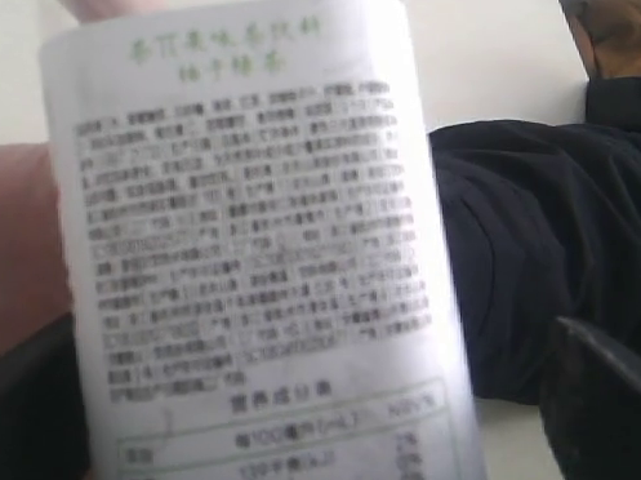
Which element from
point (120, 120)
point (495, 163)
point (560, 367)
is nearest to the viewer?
point (120, 120)

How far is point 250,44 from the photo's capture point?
3.13 inches

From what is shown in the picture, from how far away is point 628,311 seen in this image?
0.31 m

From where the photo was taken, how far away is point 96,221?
0.08 meters

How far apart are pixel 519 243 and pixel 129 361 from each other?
221mm

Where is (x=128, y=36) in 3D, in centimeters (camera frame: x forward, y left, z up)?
(7.9, 2.4, 2.6)

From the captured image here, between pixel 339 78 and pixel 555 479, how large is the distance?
352 millimetres

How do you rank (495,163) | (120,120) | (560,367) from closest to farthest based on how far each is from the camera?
(120,120)
(560,367)
(495,163)

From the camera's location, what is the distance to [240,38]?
79mm

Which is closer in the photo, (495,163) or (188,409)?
(188,409)

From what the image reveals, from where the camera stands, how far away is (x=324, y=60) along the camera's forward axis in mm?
81

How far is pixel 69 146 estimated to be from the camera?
0.08 m

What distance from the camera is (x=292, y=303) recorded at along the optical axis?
81 mm

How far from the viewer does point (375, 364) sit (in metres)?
0.08

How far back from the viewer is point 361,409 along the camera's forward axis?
0.270ft

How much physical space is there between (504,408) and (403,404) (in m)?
0.30

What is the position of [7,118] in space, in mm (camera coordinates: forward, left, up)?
(234, 115, 45)

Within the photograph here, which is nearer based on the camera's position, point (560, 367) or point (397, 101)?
point (397, 101)

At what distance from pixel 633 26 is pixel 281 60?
87.9 centimetres

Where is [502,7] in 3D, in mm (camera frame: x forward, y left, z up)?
(509, -149, 191)

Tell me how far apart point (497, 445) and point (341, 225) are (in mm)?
303

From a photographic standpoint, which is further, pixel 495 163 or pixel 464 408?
pixel 495 163

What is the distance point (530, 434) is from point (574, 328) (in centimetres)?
28.4
